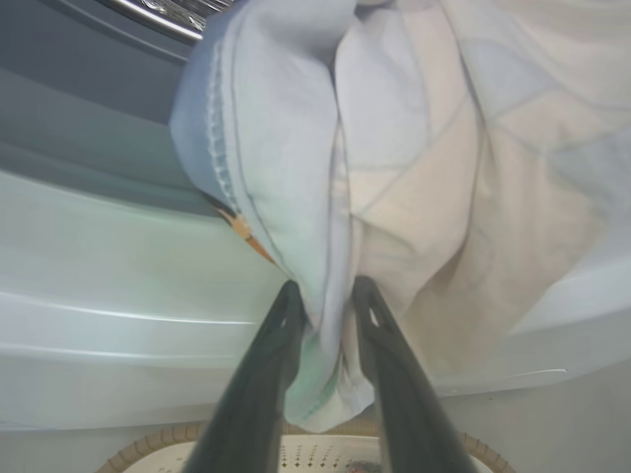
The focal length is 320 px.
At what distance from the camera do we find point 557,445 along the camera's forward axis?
31.3 centimetres

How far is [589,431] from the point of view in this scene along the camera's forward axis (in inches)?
12.56

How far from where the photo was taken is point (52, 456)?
0.299 metres

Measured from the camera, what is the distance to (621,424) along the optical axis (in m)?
0.322

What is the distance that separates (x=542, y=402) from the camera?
33.6cm

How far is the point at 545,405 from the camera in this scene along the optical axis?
0.334 meters

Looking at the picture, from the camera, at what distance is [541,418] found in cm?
32.7

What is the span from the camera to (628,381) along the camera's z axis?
0.348 m
